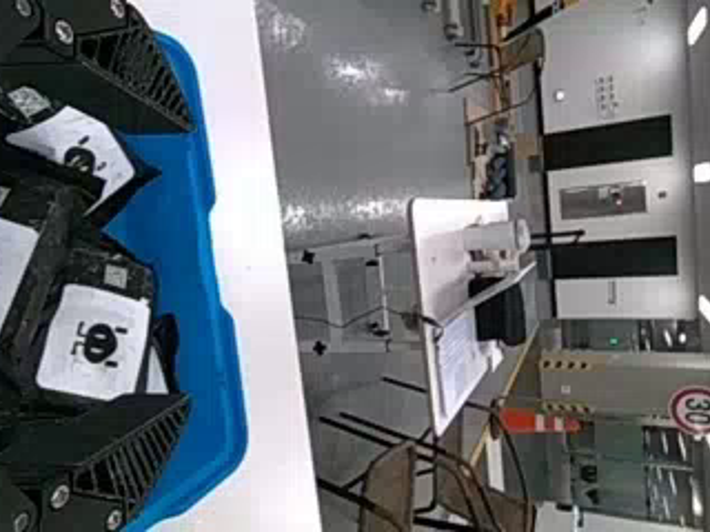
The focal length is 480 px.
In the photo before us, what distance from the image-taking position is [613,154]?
8.628 metres

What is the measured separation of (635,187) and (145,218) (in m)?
9.952

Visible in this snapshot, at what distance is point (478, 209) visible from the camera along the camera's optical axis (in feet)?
5.605

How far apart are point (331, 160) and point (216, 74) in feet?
6.025

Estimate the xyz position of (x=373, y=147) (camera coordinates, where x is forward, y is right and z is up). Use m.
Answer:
(2.736, 0.109, 0.678)

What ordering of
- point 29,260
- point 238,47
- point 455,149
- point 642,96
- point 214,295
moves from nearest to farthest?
point 29,260 → point 214,295 → point 238,47 → point 455,149 → point 642,96

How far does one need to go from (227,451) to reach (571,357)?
8.477m

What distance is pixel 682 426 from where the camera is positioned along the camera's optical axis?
4.255 meters

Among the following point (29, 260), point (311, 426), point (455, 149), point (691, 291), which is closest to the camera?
point (29, 260)

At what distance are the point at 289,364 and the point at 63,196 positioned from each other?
0.343 m

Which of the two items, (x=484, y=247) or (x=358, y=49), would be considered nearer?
(x=484, y=247)

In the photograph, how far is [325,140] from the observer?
2259 millimetres

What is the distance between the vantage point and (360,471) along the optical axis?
233.2 cm

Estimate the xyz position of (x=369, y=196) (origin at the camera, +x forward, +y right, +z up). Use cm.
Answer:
(263.5, 8.1, 38.4)

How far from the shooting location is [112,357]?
0.298 m

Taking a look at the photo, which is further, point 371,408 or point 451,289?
point 371,408

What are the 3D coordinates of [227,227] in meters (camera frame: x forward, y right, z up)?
(0.490, -0.129, 0.039)

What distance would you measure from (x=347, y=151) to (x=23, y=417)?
7.471ft

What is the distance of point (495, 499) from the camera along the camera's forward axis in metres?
2.143

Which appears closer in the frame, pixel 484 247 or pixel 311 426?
pixel 484 247

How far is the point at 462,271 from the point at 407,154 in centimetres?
184.9

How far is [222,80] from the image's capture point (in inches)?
19.58

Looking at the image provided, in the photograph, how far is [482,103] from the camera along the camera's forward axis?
5134 mm
